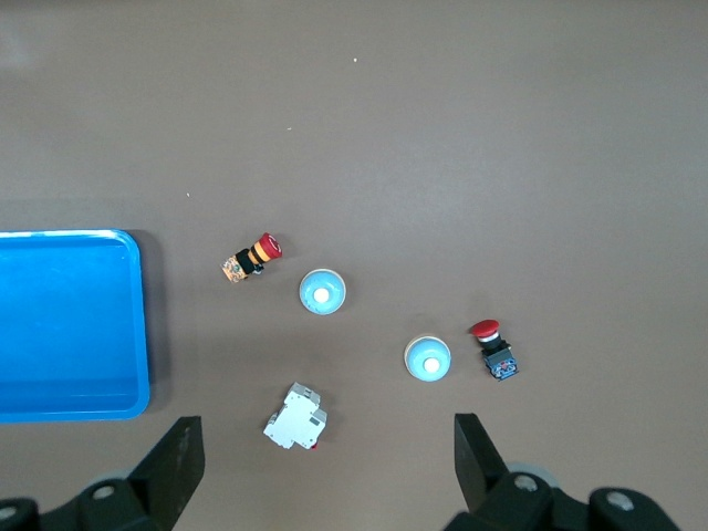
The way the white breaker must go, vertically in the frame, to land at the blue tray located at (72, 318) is up.
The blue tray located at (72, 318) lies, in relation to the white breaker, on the left side of it in the image.
